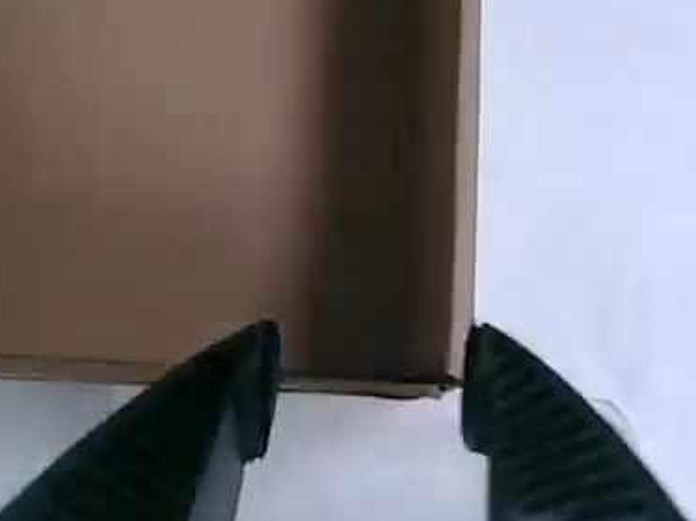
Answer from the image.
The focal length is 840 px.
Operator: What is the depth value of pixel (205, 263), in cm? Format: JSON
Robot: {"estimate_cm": 20.5}
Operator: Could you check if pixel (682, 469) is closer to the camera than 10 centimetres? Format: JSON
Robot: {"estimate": false}
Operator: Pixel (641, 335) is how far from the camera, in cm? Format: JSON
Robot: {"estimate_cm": 21.1}
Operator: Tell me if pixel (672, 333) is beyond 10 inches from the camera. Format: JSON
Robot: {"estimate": false}
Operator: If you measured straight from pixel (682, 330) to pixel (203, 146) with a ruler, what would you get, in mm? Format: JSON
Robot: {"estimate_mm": 128}
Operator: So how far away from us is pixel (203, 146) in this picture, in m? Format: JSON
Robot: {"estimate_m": 0.210}
